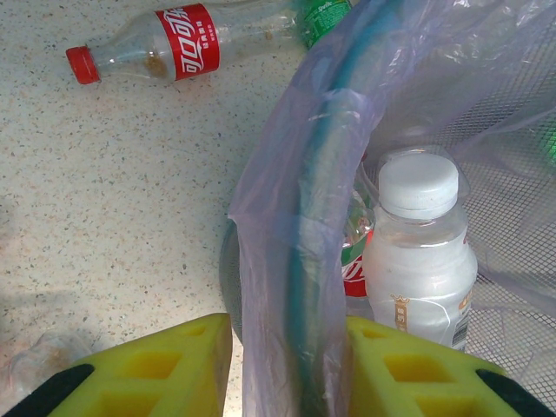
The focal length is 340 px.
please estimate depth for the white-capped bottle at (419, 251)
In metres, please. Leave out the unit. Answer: 0.191
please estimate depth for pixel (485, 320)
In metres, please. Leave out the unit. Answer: 0.265
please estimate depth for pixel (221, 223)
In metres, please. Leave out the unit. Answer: 0.347
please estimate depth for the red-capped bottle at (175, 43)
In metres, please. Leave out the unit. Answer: 0.299
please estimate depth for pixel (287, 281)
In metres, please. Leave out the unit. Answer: 0.079
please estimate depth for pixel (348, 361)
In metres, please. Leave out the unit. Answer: 0.075
